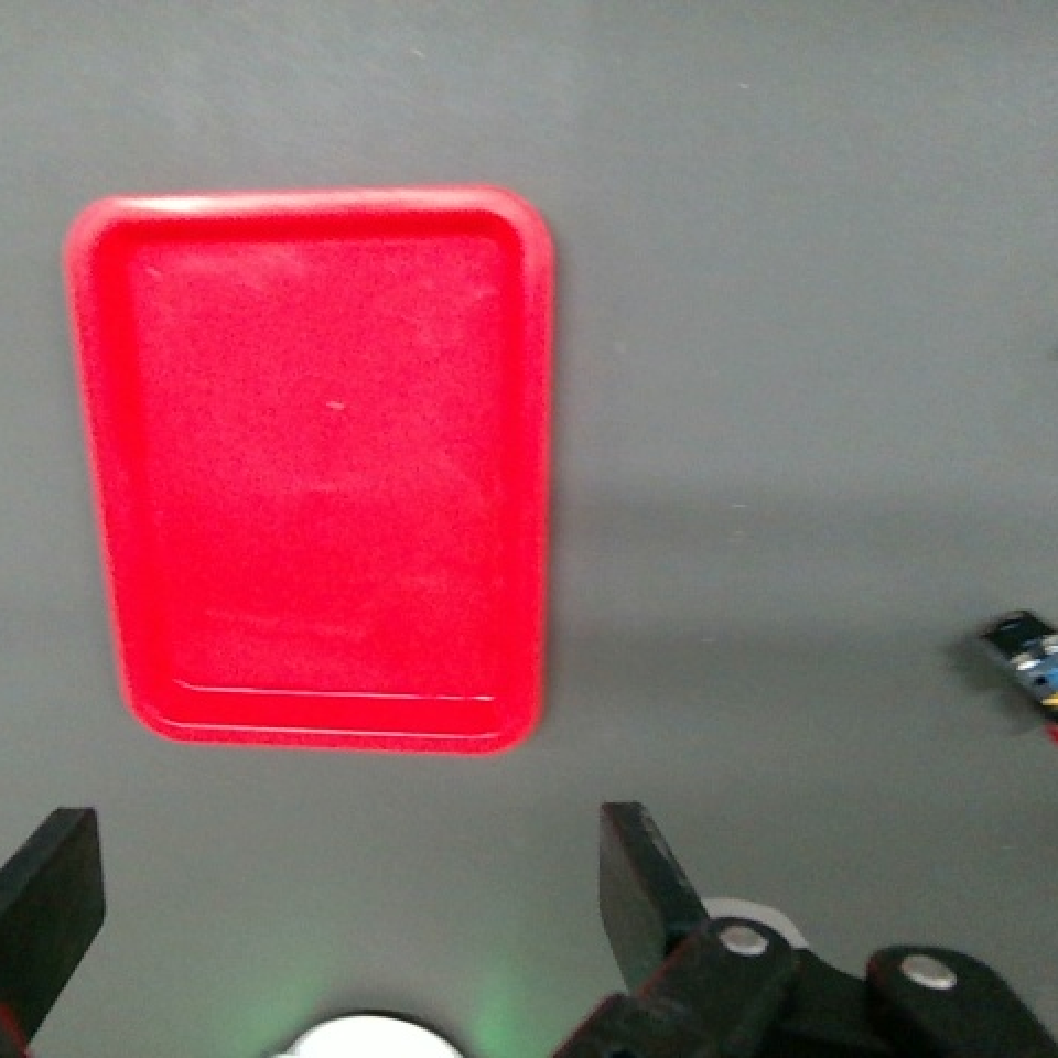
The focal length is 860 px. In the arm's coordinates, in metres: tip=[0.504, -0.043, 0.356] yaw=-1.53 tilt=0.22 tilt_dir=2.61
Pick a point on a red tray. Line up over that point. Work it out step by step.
Red tray: at (316, 364)
Spot straight below the gripper: (464, 478)
Gap right in the picture ≈ -0.085 m
Gap up in the picture ≈ 0.068 m
Picture right, in the arm's axes = (cos(yaw), sin(yaw)) = (cos(-1.53), sin(-1.53)) = (0.041, -0.999)
Picture up, in the arm's axes = (-sin(yaw), cos(yaw)) = (0.999, 0.041)
Move = gap right × picture right + gap up × picture up = -0.085 × (0.041, -0.999) + 0.068 × (0.999, 0.041) = (0.064, 0.088) m
New position = tip + move = (0.504, -0.043) + (0.064, 0.088) = (0.568, 0.045) m
Distance to move = √(0.064² + 0.088²) = 0.109 m
Already lined up (within 0.02 m)? 0.109 ≥ 0.02, so no
